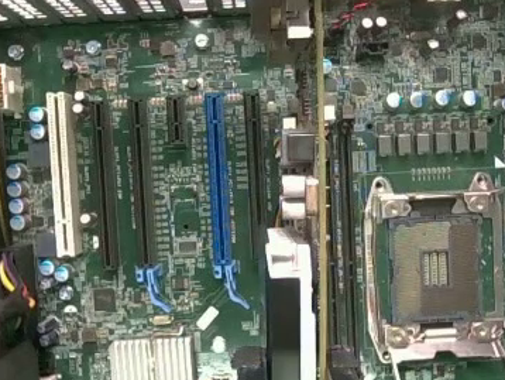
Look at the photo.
Question: Does the chip socket measure less than 2 inches from side to side? True or false?
Answer: false

Question: The green board — depth? In inches, please. Tell me briefly.
Answer: That's 12.0 inches.

Question: Which is farther from the spot the photo was taken from, the chip socket or the graphics card? Tell me briefly.
Answer: The chip socket, I'd say.

